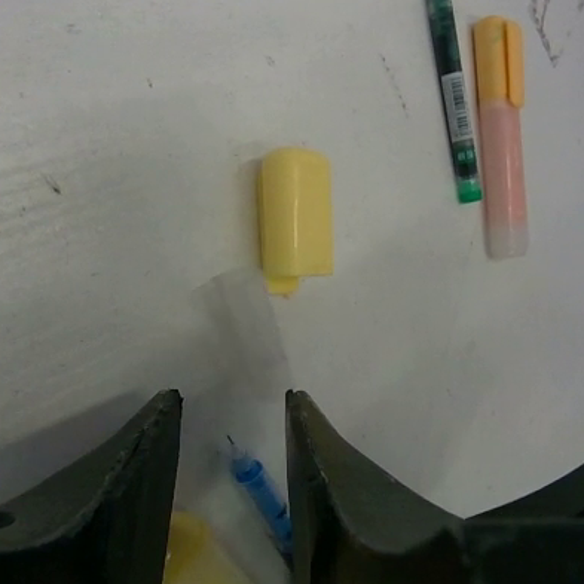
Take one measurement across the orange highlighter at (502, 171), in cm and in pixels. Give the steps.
Physical size ≈ 11.7 cm
Endpoints: (497, 16), (506, 257)
Size in the image = √((506 − 497)² + (257 − 16)²) = 241 px
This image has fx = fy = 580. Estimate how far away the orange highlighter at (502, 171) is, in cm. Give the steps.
Distance = focal length × physical size ÷ size in the image = 580 × 11.7 ÷ 241 = 28.2 cm
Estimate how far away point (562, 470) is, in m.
0.35
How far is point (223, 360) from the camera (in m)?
0.17
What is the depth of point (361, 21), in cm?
22.5
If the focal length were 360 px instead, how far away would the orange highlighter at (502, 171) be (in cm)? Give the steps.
Distance = focal length × physical size ÷ size in the image = 360 × 11.7 ÷ 241 = 17.5 cm
